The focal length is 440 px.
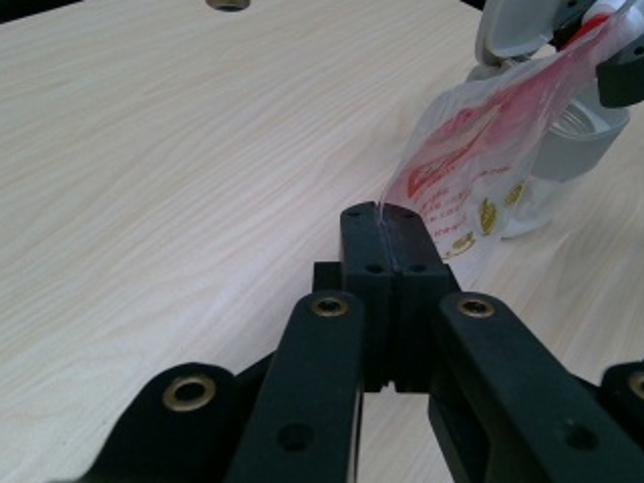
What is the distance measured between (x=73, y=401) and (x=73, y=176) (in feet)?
0.541

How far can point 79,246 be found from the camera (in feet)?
0.941

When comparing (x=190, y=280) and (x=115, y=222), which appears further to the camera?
(x=115, y=222)

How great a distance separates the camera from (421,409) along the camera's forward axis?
0.801 ft

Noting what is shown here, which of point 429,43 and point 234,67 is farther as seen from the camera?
point 429,43

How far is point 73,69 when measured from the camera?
39.3cm

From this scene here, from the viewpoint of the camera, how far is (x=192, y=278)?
0.921 feet

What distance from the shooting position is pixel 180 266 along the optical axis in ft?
0.936

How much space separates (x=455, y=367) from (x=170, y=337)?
0.220 metres

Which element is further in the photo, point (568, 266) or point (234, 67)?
point (234, 67)

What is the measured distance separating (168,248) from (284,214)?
83mm

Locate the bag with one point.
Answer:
(486, 151)

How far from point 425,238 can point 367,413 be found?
169 mm

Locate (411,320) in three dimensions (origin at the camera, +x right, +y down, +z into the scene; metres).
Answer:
(0.018, 0.016, 0.085)

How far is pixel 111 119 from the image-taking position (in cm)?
36.0

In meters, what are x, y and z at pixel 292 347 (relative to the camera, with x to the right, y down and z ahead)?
(-0.004, 0.016, 0.067)

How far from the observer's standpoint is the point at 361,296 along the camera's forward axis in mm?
87

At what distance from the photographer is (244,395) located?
0.069 metres
